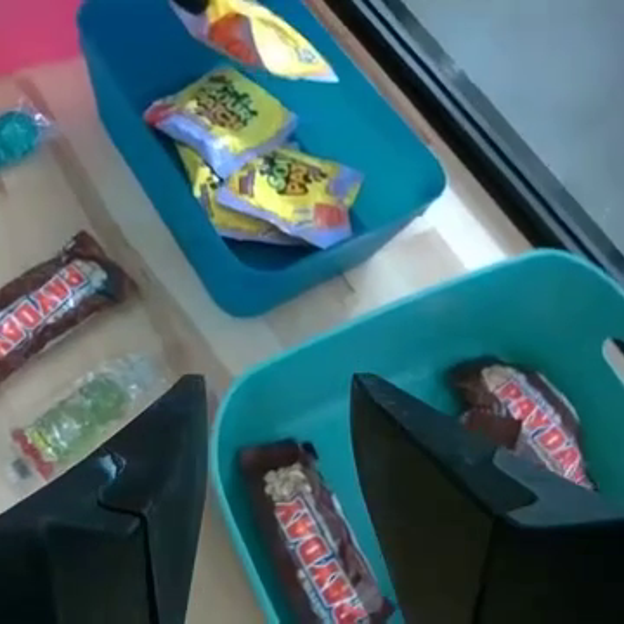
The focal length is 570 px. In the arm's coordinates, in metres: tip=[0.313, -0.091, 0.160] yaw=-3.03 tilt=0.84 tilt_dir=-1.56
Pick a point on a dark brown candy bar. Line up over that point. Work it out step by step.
Dark brown candy bar: pixel (325, 574)
Going straight down, the gripper lands at: (219, 519)
Gap right in the picture ≈ 0.043 m
Gap up in the picture ≈ -0.024 m
Picture right, in the arm's axes = (cos(yaw), sin(yaw)) = (cos(-3.03), sin(-3.03)) = (-0.994, -0.111)
Picture up, in the arm's axes = (-sin(yaw), cos(yaw)) = (0.111, -0.994)
Move = gap right × picture right + gap up × picture up = 0.043 × (-0.994, -0.111) + (-0.024) × (0.111, -0.994) = (-0.045, 0.019) m
Goal = tip + move = (0.313, -0.091) + (-0.045, 0.019) = (0.268, -0.072) m
Length of the move = √((-0.045)² + 0.019²) = 0.049 m
Already lined up (within 0.02 m)? 0.049 ≥ 0.02, so no
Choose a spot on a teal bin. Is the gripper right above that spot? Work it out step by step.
Teal bin: pixel (533, 311)
Going straight down, the gripper lands at: (219, 519)
Gap right in the picture ≈ 0.147 m
Gap up in the picture ≈ 0.093 m
Picture right, in the arm's axes = (cos(yaw), sin(yaw)) = (cos(-3.03), sin(-3.03)) = (-0.994, -0.111)
Picture up, in the arm's axes = (-sin(yaw), cos(yaw)) = (0.111, -0.994)
Move = gap right × picture right + gap up × picture up = 0.147 × (-0.994, -0.111) + 0.093 × (0.111, -0.994) = (-0.136, -0.109) m
Goal = tip + move = (0.313, -0.091) + (-0.136, -0.109) = (0.177, -0.200) m
Length of the move = √((-0.136)² + (-0.109)²) = 0.174 m
Lined up (within 0.02 m)? 0.174 ≥ 0.02, so no
